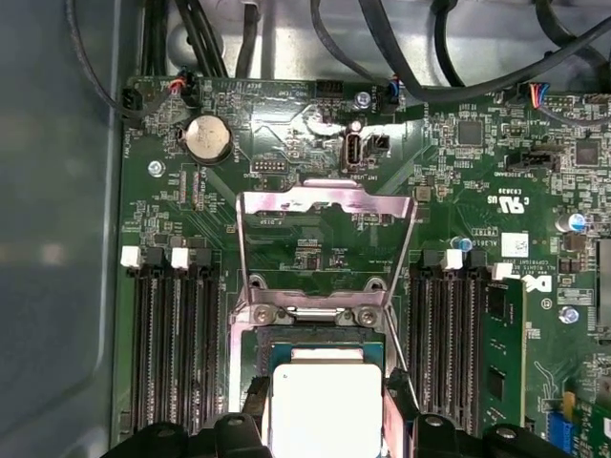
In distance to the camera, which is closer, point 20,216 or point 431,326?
point 20,216

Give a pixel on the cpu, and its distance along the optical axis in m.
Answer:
(326, 405), 0.147 m

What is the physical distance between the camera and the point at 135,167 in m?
0.173

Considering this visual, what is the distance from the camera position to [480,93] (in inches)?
6.81

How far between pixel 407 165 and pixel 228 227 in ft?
0.290

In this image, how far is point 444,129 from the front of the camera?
0.179 meters

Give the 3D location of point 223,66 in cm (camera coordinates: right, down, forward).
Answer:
(-4.0, -8.5, 18.9)

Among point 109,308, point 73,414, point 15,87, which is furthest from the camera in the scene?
point 109,308

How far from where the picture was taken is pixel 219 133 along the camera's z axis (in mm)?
168

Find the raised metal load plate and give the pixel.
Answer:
(325,205)

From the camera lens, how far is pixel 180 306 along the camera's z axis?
0.556 ft

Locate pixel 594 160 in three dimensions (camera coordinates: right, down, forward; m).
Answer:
(0.140, -0.036, 0.181)

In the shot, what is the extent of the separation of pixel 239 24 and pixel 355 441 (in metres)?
0.202

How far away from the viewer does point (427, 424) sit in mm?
106

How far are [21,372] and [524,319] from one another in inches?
6.86

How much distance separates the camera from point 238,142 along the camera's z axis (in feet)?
0.576

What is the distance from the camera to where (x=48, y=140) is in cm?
12.4

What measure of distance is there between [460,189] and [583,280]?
7.4cm

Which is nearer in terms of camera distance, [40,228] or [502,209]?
[40,228]
